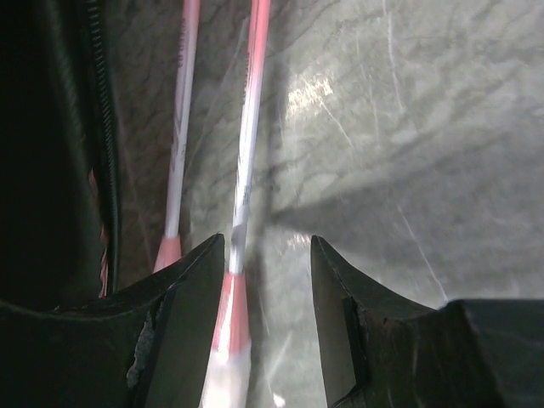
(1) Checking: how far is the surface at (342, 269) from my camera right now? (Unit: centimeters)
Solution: 10.2 cm
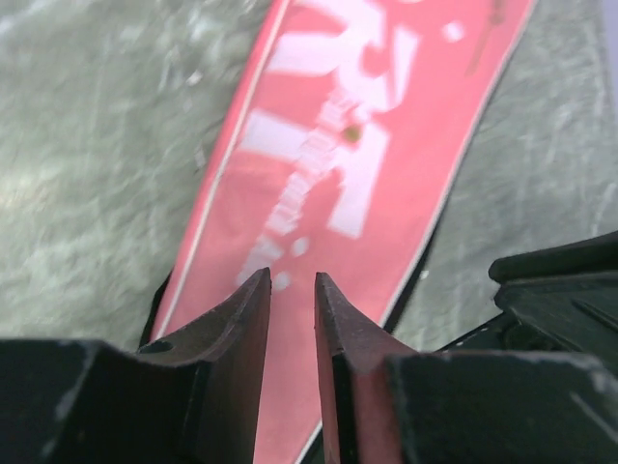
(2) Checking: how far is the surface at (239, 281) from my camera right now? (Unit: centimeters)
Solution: 22.8 cm
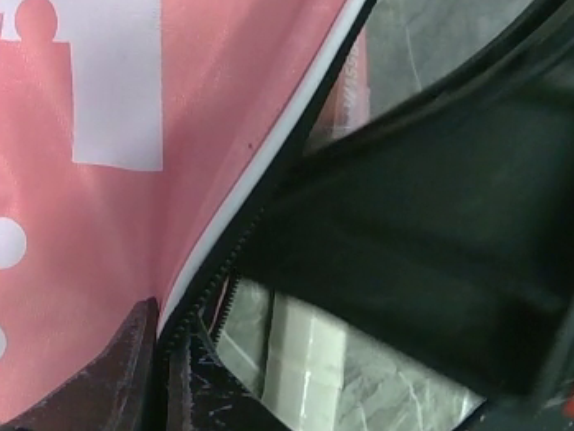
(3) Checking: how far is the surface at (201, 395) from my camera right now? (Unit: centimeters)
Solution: 9.0 cm
